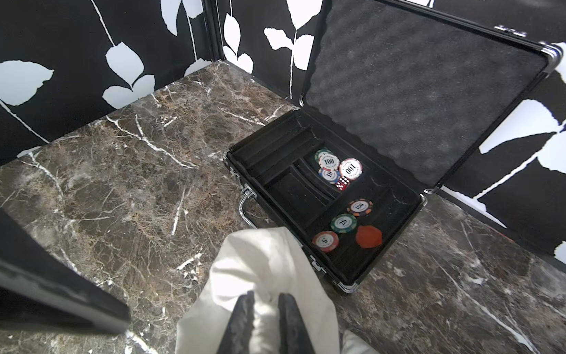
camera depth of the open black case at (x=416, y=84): 35 centimetres
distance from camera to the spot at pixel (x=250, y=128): 52 centimetres
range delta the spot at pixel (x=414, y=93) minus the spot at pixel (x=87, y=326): 27 centimetres
